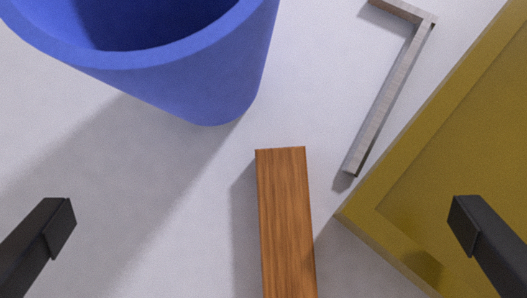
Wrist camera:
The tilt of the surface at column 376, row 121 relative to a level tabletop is 0°.
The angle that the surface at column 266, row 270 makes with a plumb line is 88°.
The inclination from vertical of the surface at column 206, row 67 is 7°.
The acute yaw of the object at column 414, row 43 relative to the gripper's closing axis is 61°.
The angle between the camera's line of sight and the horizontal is 78°.
